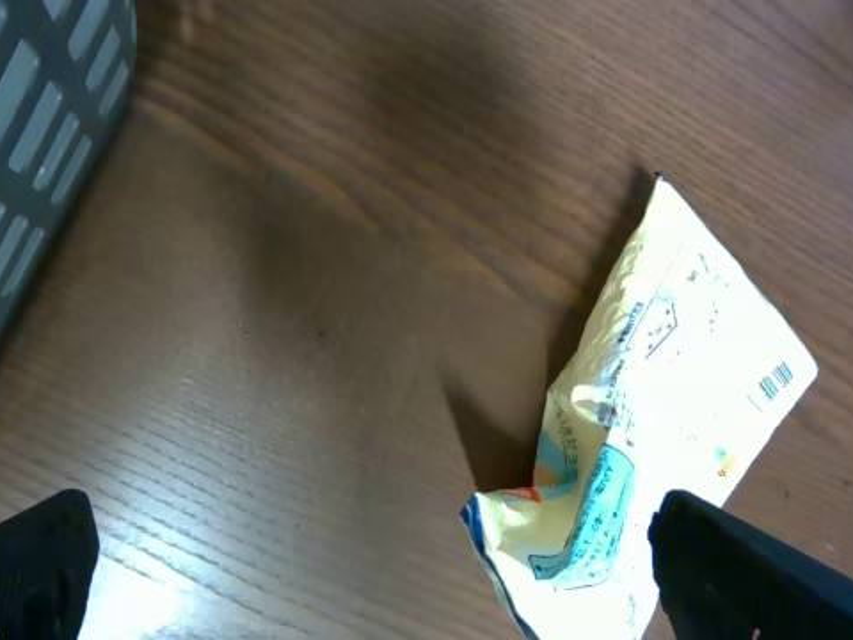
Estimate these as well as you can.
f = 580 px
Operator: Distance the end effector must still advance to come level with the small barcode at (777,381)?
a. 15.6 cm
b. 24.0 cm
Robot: a
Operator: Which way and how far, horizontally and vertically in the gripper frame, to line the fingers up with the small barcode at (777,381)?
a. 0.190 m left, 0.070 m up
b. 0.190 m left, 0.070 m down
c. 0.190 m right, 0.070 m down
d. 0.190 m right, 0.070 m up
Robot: c
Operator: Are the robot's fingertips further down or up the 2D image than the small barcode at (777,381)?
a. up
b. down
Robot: b
